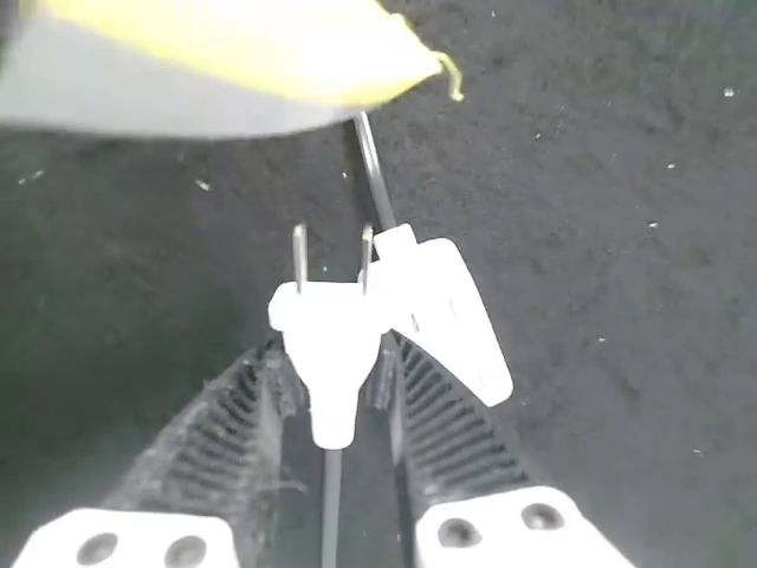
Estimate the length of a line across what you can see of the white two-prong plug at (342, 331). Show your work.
Physical span ≈ 2.5 cm
Opposite edges: (284, 345), (390, 321)
Span in the image = √((390 − 284)² + (345 − 321)²) = 109 px
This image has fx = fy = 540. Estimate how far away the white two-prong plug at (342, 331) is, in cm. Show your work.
Depth = focal length × physical span / span in the image = 540 × 2.5 / 109 = 12.4 cm
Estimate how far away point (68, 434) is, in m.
0.138
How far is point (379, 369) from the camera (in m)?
0.118
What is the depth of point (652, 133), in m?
0.189
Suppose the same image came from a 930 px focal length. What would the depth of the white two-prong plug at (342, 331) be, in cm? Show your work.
Depth = focal length × physical span / span in the image = 930 × 2.5 / 109 = 21.3 cm
